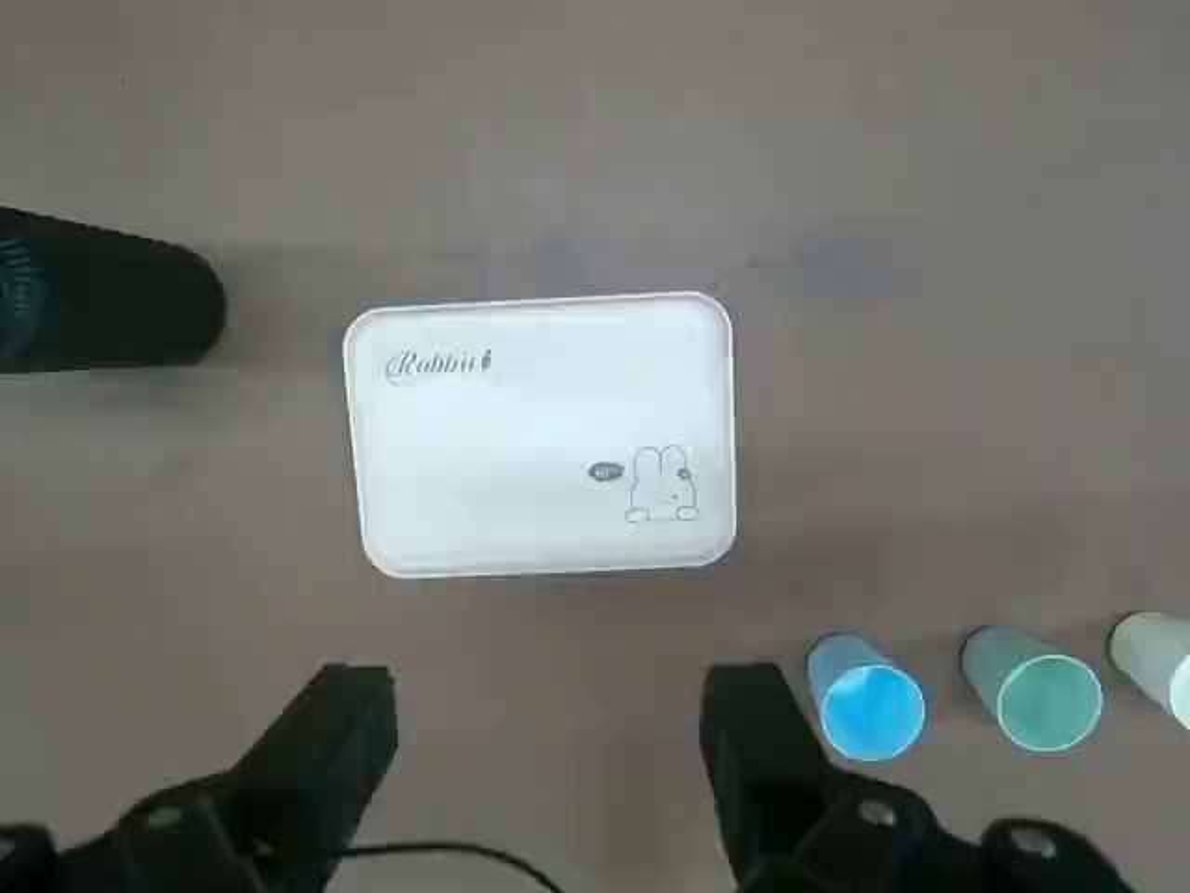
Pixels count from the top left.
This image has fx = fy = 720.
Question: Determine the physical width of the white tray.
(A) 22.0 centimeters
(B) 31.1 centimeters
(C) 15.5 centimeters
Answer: B

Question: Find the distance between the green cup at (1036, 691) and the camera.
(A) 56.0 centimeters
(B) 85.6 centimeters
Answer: A

